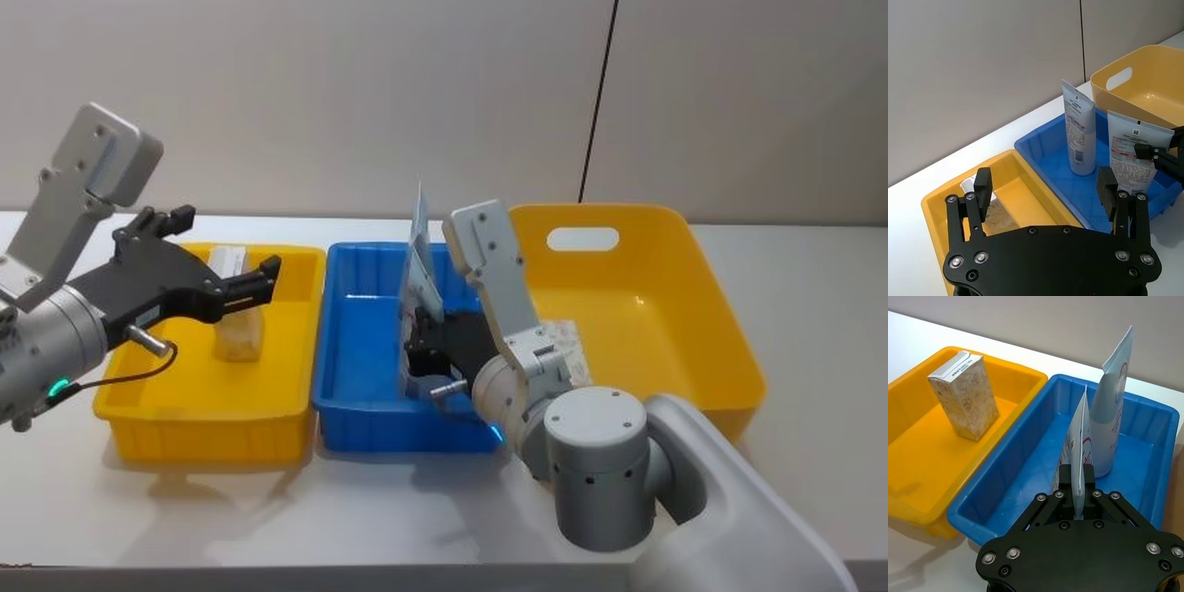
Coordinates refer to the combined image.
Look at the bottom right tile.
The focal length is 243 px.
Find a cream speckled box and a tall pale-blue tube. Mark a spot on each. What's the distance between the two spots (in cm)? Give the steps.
Cream speckled box: at (964, 394), depth ≈ 28.3 cm
Tall pale-blue tube: at (1112, 412), depth ≈ 21.7 cm
Difference across the image ≈ 16.4 cm
Depth difference = 28.3 − 21.7 = 6.6 cm
Distance = √(difference across the image² + depth difference²) = √(16.4² + 6.6²) = 17.7 cm
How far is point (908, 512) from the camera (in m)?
0.208
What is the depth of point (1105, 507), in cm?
14.2
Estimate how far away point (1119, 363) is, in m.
0.190
